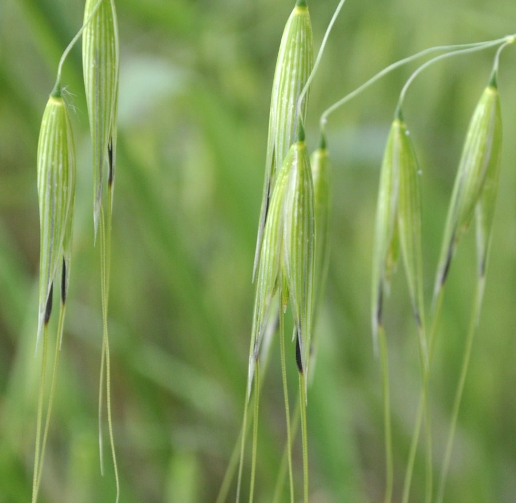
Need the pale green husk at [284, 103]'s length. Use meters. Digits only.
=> 0.025
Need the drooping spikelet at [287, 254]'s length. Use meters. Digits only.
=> 0.024
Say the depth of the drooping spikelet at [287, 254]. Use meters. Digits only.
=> 0.091
